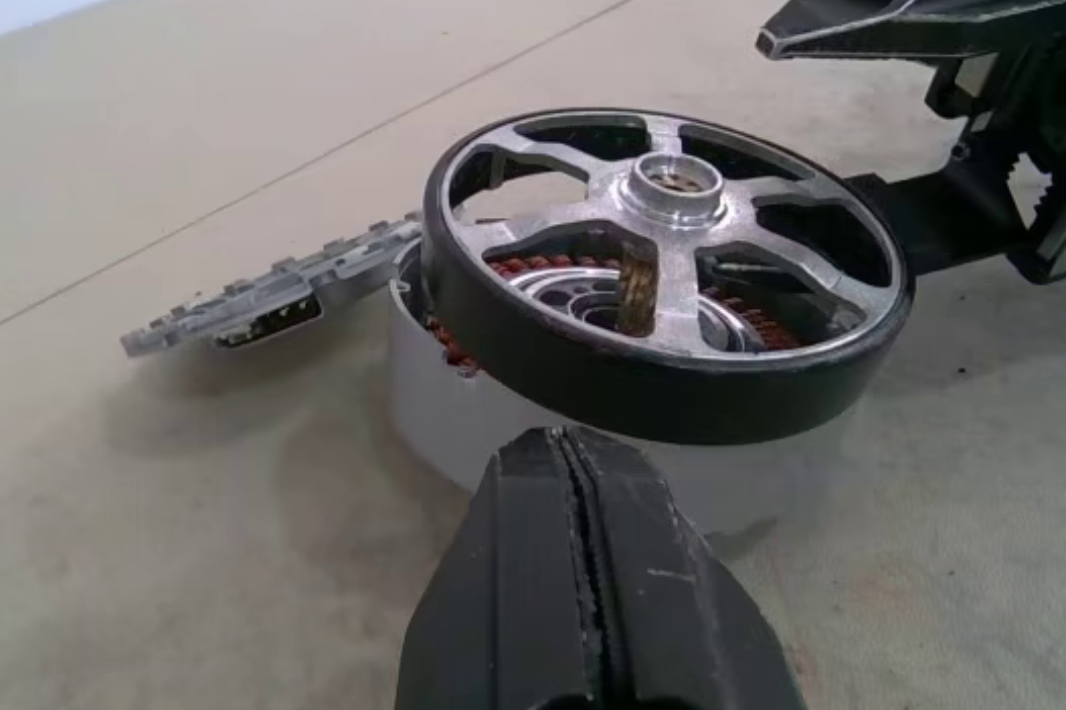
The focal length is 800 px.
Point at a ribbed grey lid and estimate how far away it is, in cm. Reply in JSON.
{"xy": [263, 302], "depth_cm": 18.7}
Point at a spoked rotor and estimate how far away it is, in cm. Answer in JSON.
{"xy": [668, 284], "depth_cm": 13.0}
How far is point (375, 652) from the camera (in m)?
0.147
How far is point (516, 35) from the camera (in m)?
0.369
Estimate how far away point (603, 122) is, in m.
0.161
